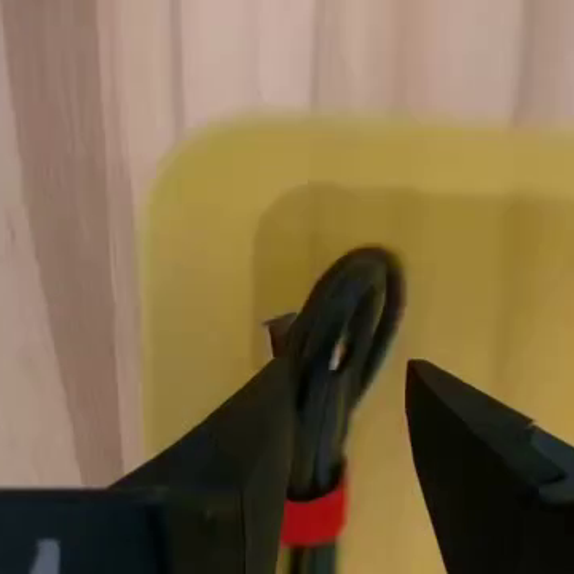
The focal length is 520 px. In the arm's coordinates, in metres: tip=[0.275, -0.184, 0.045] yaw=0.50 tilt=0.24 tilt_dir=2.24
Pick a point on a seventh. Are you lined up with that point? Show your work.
Seventh: at (338, 375)
Going straight down, the gripper lands at: (353, 372)
Error right in the image ≈ -0.004 m
Error up in the image ≈ -0.001 m
Image right, in the arm's axes = (cos(yaw), sin(yaw)) = (cos(0.50), sin(0.50)) = (0.878, 0.479)
Image up, in the arm's axes = (-sin(yaw), cos(yaw)) = (-0.479, 0.878)
Move = error right × image right + error up × image up = -0.004 × (0.878, 0.479) + (-0.001) × (-0.479, 0.878) = (-0.003, -0.003) m
Goal = tip + move = (0.275, -0.184) + (-0.003, -0.003) = (0.272, -0.187) m
Distance to move = √((-0.003)² + (-0.003)²) = 0.004 m
Lined up (within 0.02 m)? 0.004 < 0.02, so yes
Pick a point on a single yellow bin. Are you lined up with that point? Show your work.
Single yellow bin: at (198, 224)
Going straight down, the gripper lands at: (353, 372)
Error right in the image ≈ -0.047 m
Error up in the image ≈ 0.033 m
Image right, in the arm's axes = (cos(yaw), sin(yaw)) = (cos(0.50), sin(0.50)) = (0.878, 0.479)
Image up, in the arm's axes = (-sin(yaw), cos(yaw)) = (-0.479, 0.878)
Move = error right × image right + error up × image up = -0.047 × (0.878, 0.479) + 0.033 × (-0.479, 0.878) = (-0.057, 0.006) m
Goal = tip + move = (0.275, -0.184) + (-0.057, 0.006) = (0.218, -0.178) m
Distance to move = √((-0.057)² + 0.006²) = 0.057 m
Lined up (within 0.02 m)? 0.057 ≥ 0.02, so no
